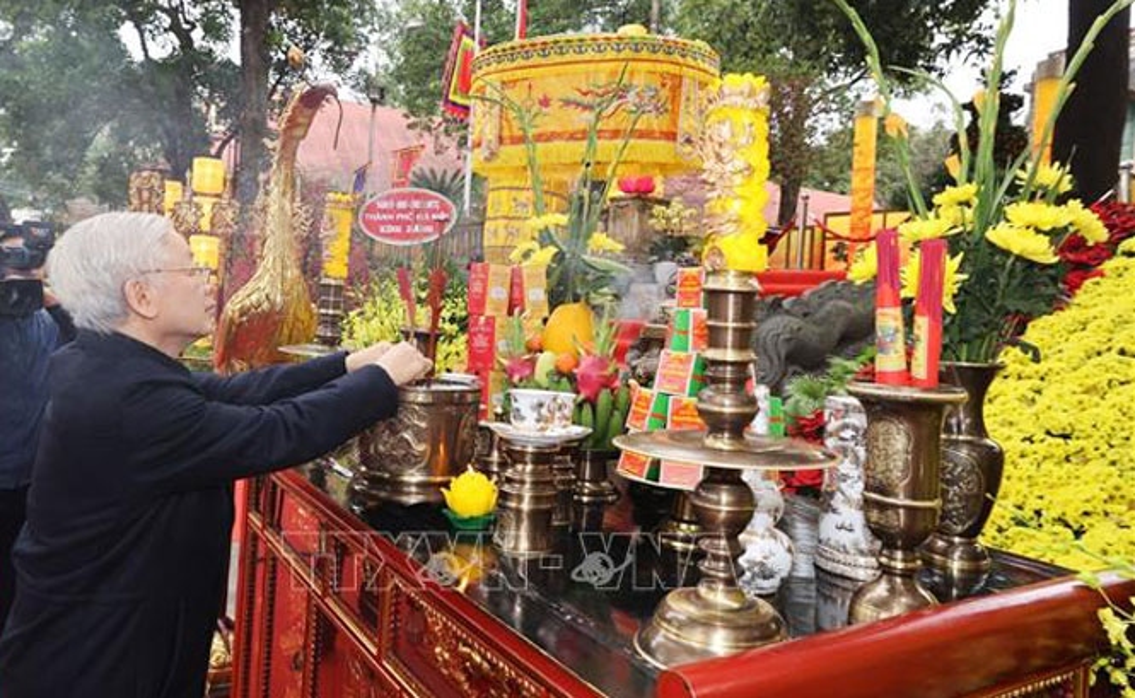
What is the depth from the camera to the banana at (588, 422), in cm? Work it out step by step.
Edges: (586, 401), (586, 447)
Actual size across the view ≈ 8.1 cm
Size in pixels = 447 - 401 = 46 px
Focal length ≈ 890 px
Distance = focal length × actual size / size in pixels = 890 × 8.1 / 46 = 156.7 cm
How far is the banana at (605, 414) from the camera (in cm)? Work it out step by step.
Edges: (608, 389), (600, 441)
Actual size across the view ≈ 9.5 cm
Size in pixels = √((608 - 600)² + (441 - 389)²) = 53 px
Distance = focal length × actual size / size in pixels = 890 × 9.5 / 53 = 159.5 cm
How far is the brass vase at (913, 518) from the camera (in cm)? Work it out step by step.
Edges: (907, 386), (905, 613)
Actual size across the view ≈ 24.5 cm
Size in pixels = √((907 - 905)² + (613 - 386)²) = 227 px
Distance = focal length × actual size / size in pixels = 890 × 24.5 / 227 = 96.1 cm
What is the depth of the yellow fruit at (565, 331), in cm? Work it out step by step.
Edges: (568, 303), (568, 353)
Actual size across the view ≈ 9.8 cm
Size in pixels = 353 - 303 = 50 px
Distance = focal length × actual size / size in pixels = 890 × 9.8 / 50 = 174.4 cm
